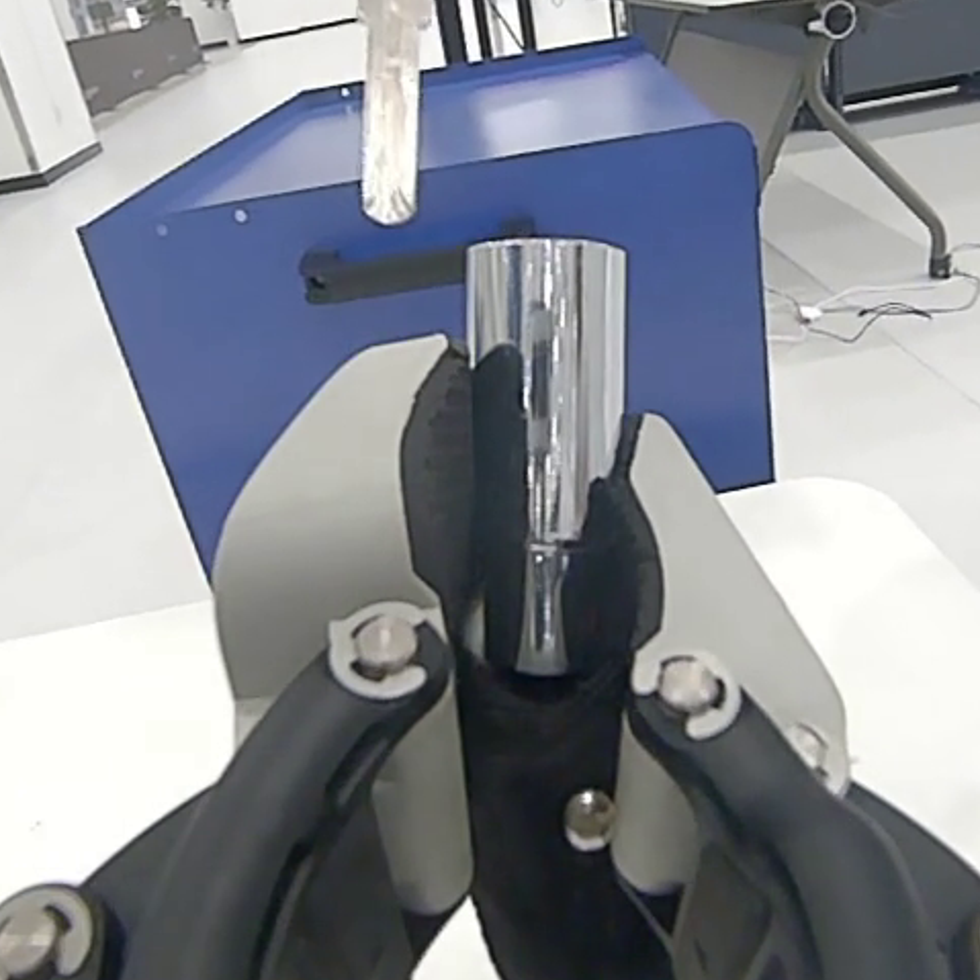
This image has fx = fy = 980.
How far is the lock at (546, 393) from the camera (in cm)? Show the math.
Real span ≈ 5.2 cm
Edges: (546, 238), (546, 674)
Apparent span = 674 - 238 = 436 px
Depth = focal length * real span / apparent span = 980 * 5.2 / 436 = 11.7 cm
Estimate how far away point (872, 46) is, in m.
4.016
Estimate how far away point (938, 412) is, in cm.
197.5
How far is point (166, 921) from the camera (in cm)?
7.0
